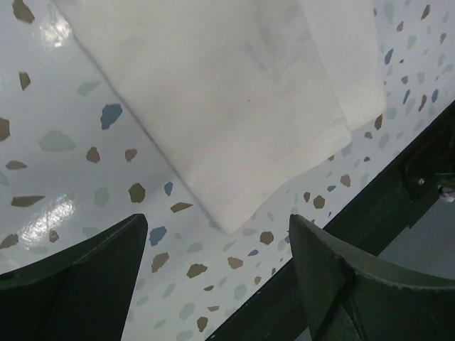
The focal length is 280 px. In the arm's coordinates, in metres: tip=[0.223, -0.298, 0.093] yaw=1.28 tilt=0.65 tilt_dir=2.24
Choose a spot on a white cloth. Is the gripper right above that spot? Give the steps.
White cloth: at (225, 81)
Going straight down, the gripper lands at: (178, 172)
Error right in the picture: about 0.040 m
Error up in the picture: about 0.069 m
Picture right, in the arm's axes = (cos(yaw), sin(yaw)) = (cos(1.28), sin(1.28)) = (0.287, 0.958)
Picture up, in the arm's axes = (-sin(yaw), cos(yaw)) = (-0.958, 0.287)
Move = error right * picture right + error up * picture up = 0.040 * (0.287, 0.958) + 0.069 * (-0.958, 0.287) = (-0.055, 0.058) m
Target = tip + move = (0.223, -0.298) + (-0.055, 0.058) = (0.168, -0.240) m
Distance to move = sqrt((-0.055)^2 + 0.058^2) = 0.080 m
Lined up (within 0.02 m)? 0.080 >= 0.02, so no
